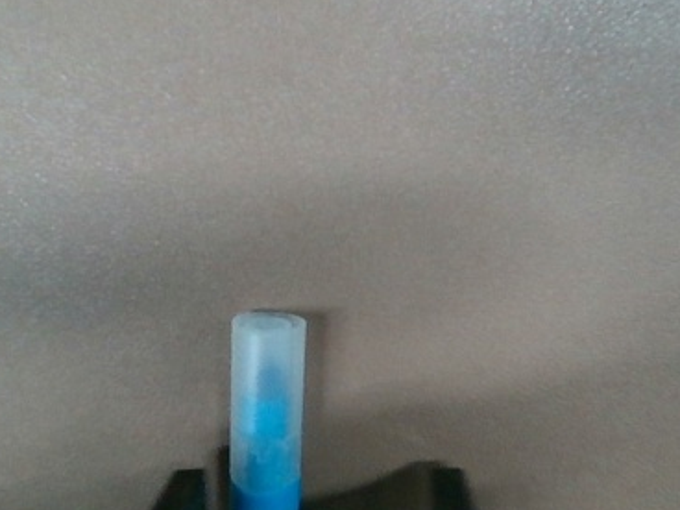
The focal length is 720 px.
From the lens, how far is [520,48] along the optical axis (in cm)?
14.0

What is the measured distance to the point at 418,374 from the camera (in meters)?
0.154

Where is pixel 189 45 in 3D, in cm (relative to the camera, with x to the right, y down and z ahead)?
(-3.0, -4.2, 14.4)

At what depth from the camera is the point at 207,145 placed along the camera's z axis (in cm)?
14.8

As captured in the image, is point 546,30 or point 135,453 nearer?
point 546,30

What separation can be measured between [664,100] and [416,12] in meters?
0.053

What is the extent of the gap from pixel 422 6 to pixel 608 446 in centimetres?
10.1

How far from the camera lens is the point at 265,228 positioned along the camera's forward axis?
151mm

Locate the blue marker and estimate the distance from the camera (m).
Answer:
[265, 509], 0.149 m

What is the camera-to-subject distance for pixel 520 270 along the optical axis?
14.8 cm

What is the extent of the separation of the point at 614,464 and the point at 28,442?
0.430 ft

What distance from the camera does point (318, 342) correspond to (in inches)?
6.08

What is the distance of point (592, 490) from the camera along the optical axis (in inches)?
6.18

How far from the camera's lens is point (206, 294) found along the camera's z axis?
0.506 ft

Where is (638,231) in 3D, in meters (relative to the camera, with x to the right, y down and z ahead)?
(0.062, -0.005, 0.145)

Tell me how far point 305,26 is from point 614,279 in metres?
0.082
